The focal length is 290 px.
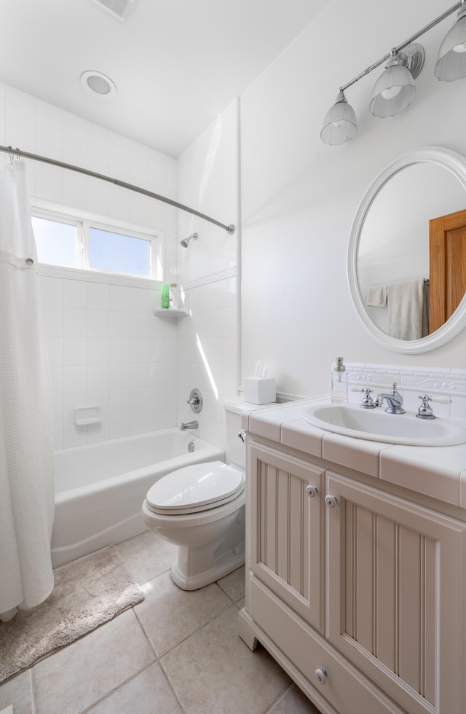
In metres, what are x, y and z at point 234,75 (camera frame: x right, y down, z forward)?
(0.01, -1.67, 1.74)

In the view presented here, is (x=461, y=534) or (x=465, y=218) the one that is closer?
(x=461, y=534)

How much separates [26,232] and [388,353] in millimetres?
1630

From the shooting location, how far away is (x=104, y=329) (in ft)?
7.36

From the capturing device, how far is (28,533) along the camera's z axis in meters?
1.18

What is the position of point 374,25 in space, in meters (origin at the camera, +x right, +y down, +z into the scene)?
(0.58, -1.35, 1.19)

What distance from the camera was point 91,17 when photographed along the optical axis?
1.42 meters

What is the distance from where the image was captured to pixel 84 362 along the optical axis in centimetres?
216

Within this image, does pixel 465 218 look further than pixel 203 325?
No

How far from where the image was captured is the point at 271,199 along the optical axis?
1.68 m

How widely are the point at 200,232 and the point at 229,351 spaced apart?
1020mm

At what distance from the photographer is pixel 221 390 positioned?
2072 mm

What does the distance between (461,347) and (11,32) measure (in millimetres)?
2557

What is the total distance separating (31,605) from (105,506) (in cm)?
48

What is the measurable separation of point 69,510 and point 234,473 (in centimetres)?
86

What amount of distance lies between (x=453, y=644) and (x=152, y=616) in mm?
1142

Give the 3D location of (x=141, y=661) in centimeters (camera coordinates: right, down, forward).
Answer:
(-33, 108, 104)

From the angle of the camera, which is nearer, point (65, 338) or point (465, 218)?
point (465, 218)

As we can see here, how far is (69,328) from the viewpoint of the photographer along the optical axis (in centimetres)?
209

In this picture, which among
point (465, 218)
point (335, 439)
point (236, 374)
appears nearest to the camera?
point (335, 439)

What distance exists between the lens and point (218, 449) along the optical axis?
1996mm

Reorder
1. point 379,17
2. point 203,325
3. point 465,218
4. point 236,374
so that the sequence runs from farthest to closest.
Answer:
1. point 203,325
2. point 236,374
3. point 379,17
4. point 465,218

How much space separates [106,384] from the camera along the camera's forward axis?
226 centimetres
